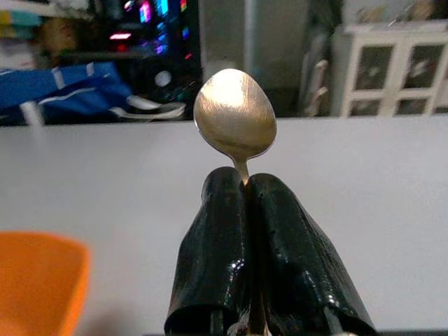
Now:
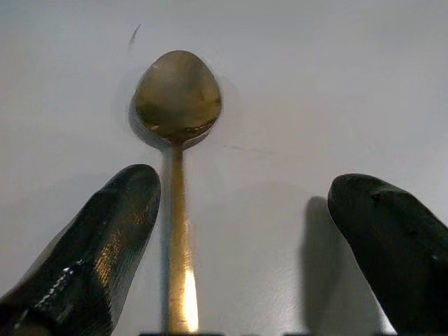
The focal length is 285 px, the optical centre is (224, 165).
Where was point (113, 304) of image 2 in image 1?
on the gripper
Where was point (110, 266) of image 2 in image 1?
on the gripper
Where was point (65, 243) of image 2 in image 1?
on the gripper
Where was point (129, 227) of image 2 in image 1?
on the gripper
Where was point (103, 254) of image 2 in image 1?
on the gripper
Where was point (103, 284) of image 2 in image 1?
on the gripper
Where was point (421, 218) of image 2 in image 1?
on the gripper
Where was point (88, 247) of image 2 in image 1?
on the gripper
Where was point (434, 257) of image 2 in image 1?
on the gripper
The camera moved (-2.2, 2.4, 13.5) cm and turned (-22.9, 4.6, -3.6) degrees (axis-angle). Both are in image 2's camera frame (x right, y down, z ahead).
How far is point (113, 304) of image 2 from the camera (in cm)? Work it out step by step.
In image 1: it moves with the camera, so can't triangulate
Depth ≈ 6.6 cm
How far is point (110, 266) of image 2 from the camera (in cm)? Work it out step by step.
In image 1: it moves with the camera, so can't triangulate
Depth ≈ 6.3 cm
